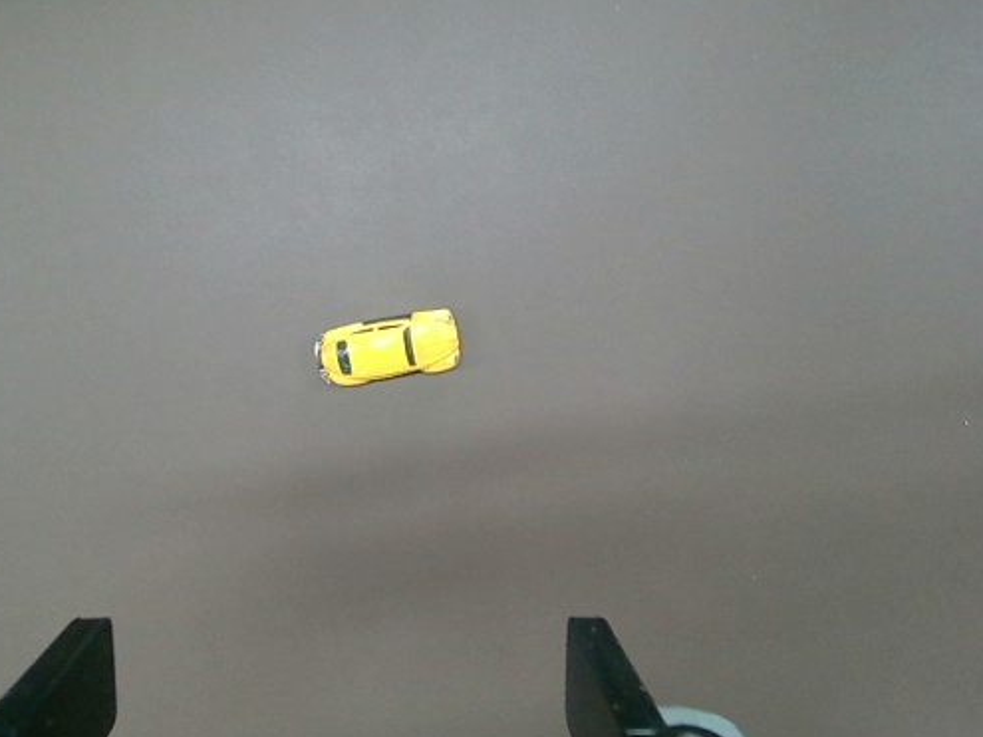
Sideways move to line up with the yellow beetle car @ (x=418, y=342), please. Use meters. 0.029 meters right.
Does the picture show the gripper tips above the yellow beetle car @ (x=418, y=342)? No.
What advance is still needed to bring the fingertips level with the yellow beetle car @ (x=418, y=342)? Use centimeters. 42.0 centimeters.
